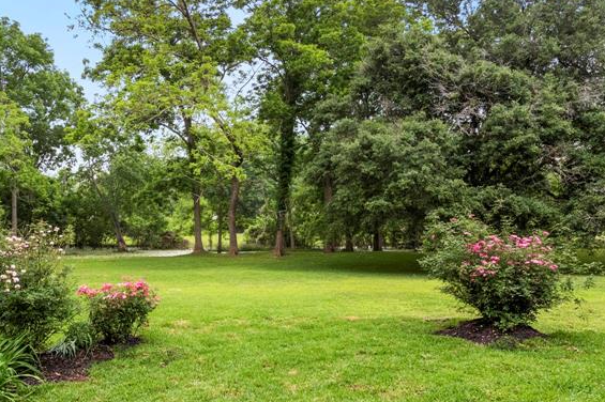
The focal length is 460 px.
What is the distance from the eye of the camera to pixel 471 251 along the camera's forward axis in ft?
20.6

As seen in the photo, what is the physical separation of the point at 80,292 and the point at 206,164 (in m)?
15.2

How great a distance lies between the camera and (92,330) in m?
5.41

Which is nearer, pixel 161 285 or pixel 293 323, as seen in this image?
pixel 293 323

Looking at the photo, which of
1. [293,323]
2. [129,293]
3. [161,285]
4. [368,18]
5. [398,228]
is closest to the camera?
[129,293]

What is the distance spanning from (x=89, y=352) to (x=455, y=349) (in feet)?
14.4

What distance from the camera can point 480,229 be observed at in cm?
673

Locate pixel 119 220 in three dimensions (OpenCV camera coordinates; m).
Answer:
(-12.52, 1.36, 30.19)

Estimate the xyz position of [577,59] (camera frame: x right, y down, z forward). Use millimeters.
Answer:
(9212, -4780, 17131)

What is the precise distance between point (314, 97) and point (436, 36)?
6.80 meters

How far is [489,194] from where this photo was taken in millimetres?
14973

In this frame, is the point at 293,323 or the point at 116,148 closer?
the point at 293,323

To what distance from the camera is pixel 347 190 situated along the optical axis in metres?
15.9

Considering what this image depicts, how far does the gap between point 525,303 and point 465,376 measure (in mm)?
2009

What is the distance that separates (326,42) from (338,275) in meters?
10.9

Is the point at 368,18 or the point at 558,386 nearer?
the point at 558,386

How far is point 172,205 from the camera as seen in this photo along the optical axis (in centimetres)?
3435

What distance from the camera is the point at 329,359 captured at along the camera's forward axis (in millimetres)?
5310

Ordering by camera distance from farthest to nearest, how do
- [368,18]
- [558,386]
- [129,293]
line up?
[368,18] → [129,293] → [558,386]

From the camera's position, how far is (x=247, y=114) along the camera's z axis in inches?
789

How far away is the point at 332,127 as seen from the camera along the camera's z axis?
57.6 ft

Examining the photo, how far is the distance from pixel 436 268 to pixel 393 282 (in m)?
7.02

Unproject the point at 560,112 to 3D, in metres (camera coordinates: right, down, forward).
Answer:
(8.04, -2.76, 15.82)
